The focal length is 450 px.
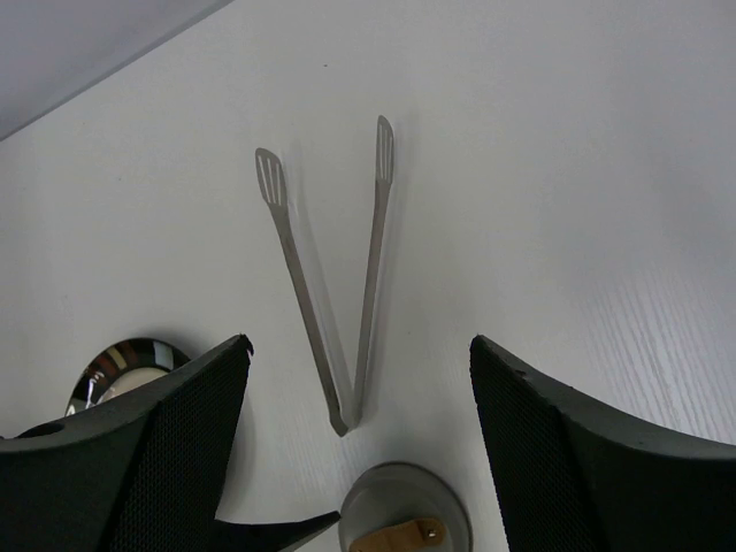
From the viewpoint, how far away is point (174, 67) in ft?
1.702

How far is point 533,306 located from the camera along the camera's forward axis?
350mm

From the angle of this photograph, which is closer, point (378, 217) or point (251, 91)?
point (378, 217)

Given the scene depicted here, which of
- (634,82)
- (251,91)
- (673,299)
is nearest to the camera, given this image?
(673,299)

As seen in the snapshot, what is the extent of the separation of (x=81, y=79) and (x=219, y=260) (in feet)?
1.122

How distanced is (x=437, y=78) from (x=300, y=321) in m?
0.252

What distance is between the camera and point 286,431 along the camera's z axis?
42.0 cm

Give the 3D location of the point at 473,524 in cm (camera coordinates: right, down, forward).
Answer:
(8.3, 19.3, 35.1)

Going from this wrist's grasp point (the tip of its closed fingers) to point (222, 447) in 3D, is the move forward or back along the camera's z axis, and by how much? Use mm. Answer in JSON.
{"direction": "back", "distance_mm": 28}

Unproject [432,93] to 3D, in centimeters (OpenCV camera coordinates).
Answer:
(5.8, -16.5, 39.7)

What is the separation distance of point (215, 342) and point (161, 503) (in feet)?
1.288

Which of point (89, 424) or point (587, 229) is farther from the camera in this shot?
point (587, 229)

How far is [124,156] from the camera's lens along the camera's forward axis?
53.5 centimetres

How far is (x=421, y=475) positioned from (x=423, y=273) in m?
0.164

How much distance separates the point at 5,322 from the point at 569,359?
684 millimetres

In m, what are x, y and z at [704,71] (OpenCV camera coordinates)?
(0.243, -0.150, 0.321)

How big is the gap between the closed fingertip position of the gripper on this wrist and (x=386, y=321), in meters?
0.246

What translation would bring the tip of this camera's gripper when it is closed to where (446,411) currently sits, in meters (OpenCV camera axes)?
(0.068, 0.087, 0.218)

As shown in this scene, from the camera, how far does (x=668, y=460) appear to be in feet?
0.172

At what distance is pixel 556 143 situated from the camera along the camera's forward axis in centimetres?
35.5

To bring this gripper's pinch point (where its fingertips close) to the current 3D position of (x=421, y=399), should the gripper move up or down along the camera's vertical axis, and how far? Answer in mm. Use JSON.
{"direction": "down", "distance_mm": 80}

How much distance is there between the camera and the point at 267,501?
42.0 centimetres

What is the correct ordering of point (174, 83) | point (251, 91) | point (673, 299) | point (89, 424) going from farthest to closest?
point (174, 83) > point (251, 91) > point (673, 299) > point (89, 424)

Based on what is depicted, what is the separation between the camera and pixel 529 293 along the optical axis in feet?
1.155

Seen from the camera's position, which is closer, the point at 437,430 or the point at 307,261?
the point at 437,430

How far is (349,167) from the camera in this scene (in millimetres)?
421

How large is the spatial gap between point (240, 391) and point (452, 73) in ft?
1.155
